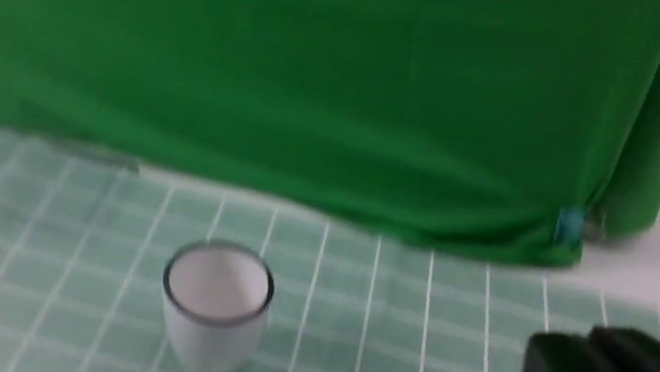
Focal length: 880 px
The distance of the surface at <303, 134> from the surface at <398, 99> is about 0.090 meters.
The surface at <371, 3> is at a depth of 0.687 meters.
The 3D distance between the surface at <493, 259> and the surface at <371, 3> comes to 0.251 meters.
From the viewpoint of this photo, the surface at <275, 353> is 0.659 meters away.
